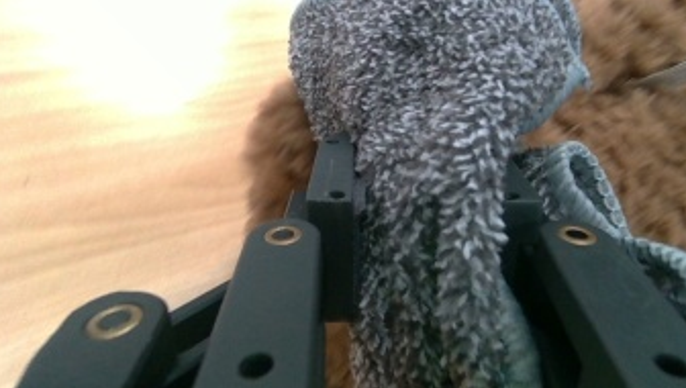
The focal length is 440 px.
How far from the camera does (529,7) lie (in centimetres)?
8.9

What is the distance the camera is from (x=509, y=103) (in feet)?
0.260

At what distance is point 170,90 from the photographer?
26.3 cm

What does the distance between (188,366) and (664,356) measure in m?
0.059

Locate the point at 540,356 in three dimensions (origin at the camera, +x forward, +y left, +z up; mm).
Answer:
(63, -29, -24)

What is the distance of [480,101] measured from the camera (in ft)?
0.258

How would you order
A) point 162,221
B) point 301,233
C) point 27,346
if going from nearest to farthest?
1. point 301,233
2. point 27,346
3. point 162,221

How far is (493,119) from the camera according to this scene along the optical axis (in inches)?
3.02

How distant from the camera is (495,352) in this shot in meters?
0.063

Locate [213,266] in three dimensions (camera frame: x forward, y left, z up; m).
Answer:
(0.204, 0.057, -0.032)

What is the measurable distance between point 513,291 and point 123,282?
165mm

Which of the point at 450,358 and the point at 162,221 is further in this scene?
the point at 162,221

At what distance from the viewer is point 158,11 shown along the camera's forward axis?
1.005 feet

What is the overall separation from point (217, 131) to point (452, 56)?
192 millimetres

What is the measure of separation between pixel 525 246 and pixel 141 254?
172mm

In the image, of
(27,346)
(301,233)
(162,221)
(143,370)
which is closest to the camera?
(143,370)

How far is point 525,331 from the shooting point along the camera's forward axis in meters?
0.065

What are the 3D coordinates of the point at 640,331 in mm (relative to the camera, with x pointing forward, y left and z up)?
(50, -35, -16)

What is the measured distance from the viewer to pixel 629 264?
6.3 cm

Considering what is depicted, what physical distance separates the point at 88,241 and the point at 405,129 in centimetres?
16.8

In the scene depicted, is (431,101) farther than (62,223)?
No

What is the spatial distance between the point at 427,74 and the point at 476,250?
0.037 m

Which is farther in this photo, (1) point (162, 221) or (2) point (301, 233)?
(1) point (162, 221)
